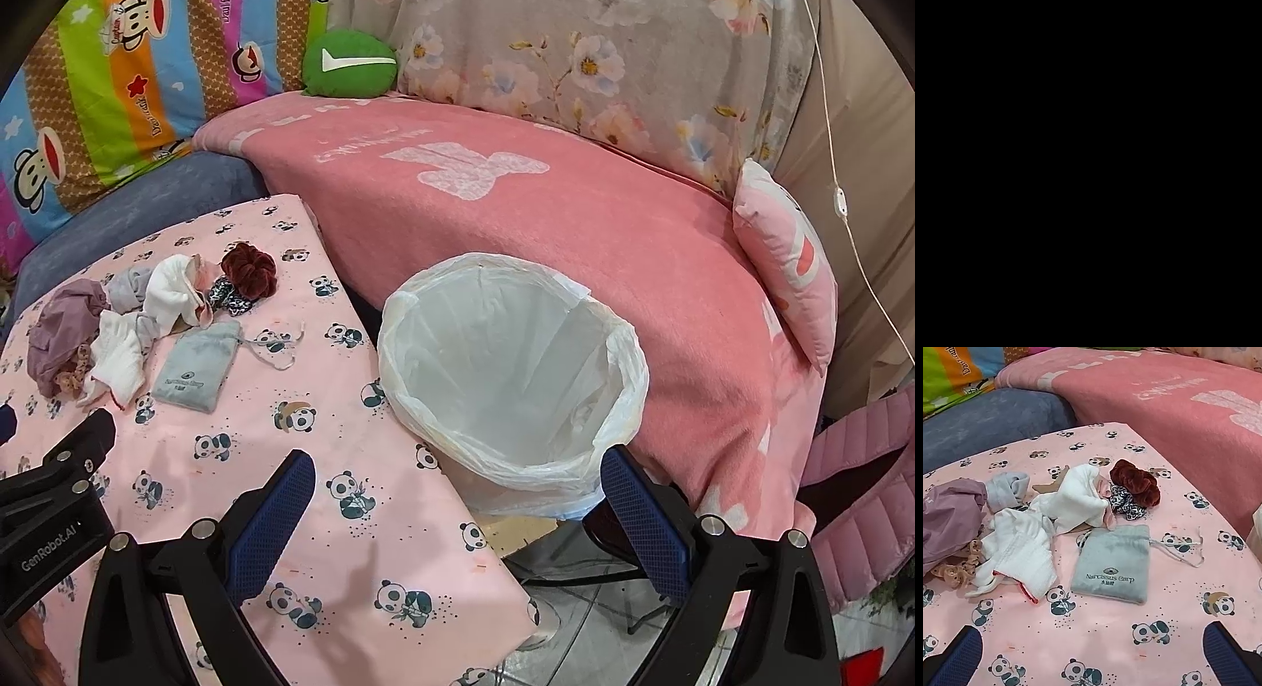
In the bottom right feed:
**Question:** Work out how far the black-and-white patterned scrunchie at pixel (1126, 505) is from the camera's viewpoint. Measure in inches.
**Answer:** About 12.8 in from the camera.

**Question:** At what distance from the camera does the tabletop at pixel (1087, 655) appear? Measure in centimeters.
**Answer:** Depth: 21.5 cm.

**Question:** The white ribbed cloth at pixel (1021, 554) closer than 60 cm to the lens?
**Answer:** yes

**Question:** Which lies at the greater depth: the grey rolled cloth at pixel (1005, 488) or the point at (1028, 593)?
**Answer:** The more distant is the grey rolled cloth at pixel (1005, 488).

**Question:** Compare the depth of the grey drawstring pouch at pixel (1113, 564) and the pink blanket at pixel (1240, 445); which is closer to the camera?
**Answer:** It's the grey drawstring pouch.

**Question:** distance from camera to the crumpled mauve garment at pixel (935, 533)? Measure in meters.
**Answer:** Close to 0.248 m.

